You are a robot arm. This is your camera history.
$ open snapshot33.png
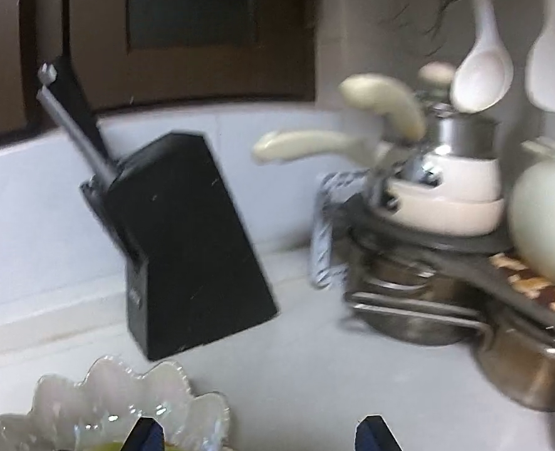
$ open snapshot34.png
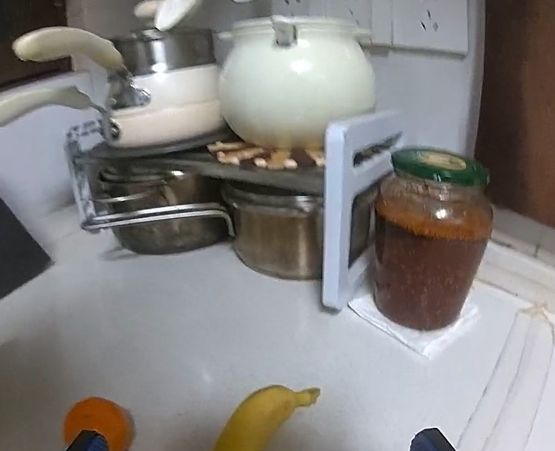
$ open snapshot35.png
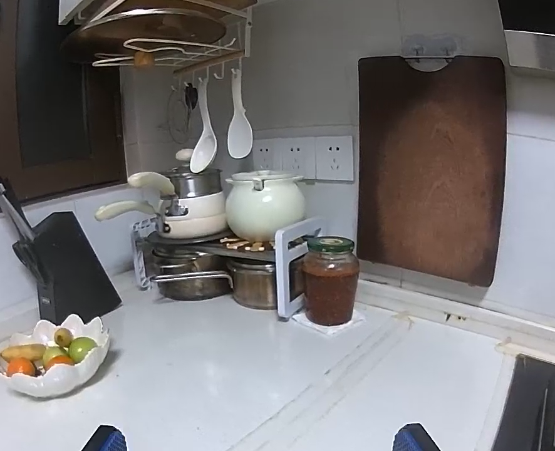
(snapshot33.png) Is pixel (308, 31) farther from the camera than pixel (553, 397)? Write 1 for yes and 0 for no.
1
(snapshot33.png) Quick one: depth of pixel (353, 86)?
Approximately 26.8 centimeters
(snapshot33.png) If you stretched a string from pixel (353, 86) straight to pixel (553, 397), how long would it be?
Approximately 35.7 centimeters
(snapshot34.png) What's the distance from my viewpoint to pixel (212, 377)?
Approximately 27.9 centimeters
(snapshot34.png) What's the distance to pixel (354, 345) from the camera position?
Approximately 31.0 centimeters
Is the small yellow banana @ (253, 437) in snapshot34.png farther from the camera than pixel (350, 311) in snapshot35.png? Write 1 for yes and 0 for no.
0
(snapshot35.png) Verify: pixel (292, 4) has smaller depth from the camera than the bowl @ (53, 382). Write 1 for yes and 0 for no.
0
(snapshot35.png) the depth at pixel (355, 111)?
Approximately 72.7 centimeters
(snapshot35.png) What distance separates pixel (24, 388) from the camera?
Approximately 42.0 centimeters
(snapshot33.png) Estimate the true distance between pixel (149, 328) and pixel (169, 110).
Approximately 28.0 centimeters
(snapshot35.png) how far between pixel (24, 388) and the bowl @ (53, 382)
Approximately 5.0 centimeters
